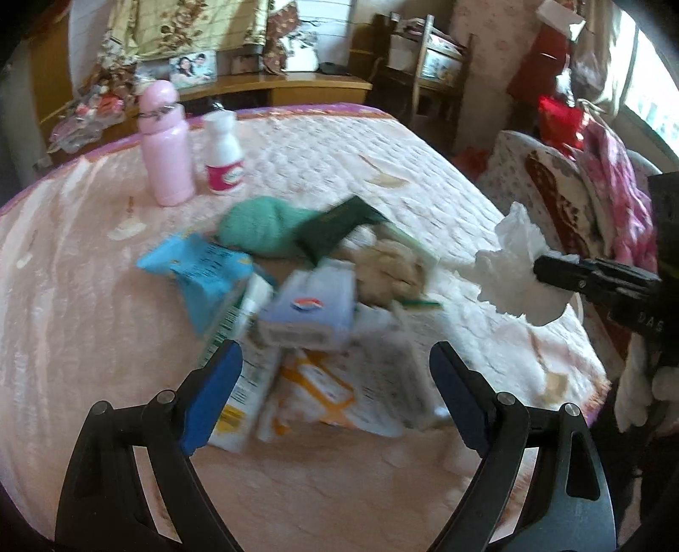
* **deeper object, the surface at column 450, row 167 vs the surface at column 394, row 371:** the surface at column 450, row 167
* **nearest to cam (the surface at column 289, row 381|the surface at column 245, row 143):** the surface at column 289, row 381
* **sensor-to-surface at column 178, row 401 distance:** 65 mm
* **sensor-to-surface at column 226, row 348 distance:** 99 mm
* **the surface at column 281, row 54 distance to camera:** 1041 mm
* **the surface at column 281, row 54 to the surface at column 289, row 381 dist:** 1598 mm
